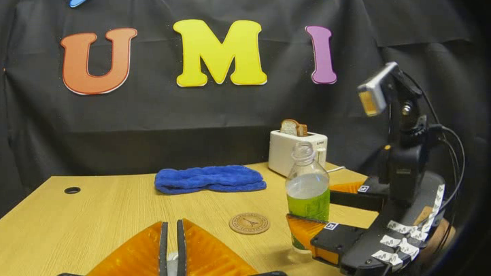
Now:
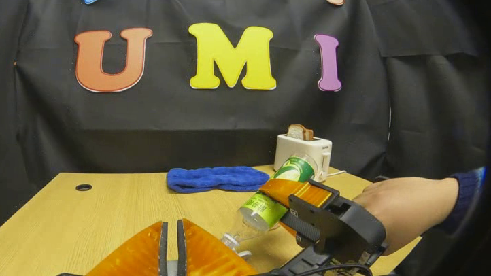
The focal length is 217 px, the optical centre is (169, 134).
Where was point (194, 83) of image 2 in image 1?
[181, 81]
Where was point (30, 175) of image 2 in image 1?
[22, 179]
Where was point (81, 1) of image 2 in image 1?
[66, 5]
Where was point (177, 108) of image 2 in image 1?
[165, 107]
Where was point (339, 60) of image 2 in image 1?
[332, 52]
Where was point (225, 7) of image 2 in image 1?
[210, 2]
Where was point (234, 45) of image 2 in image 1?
[221, 40]
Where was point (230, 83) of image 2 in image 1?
[219, 79]
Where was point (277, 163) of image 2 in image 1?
[271, 161]
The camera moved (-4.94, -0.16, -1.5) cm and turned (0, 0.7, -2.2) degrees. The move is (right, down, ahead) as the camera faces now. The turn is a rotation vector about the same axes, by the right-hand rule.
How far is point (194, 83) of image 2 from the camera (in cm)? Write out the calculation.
Match in image 1: (181, 81)
Lens distortion: too large to triangulate
Estimated depth ≈ 76.5 cm
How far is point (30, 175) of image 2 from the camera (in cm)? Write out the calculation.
Match in image 1: (22, 179)
Lens distortion: too large to triangulate
Estimated depth ≈ 74.5 cm
